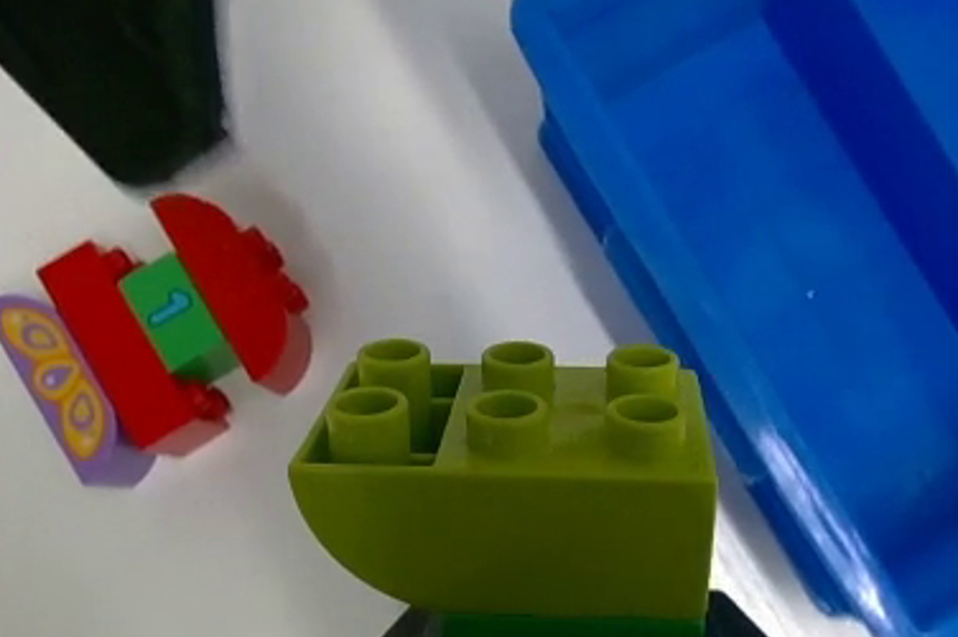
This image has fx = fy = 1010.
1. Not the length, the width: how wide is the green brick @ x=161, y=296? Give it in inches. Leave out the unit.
0.7
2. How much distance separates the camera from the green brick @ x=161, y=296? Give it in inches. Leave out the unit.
11.6
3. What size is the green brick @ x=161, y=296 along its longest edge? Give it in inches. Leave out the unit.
1.5
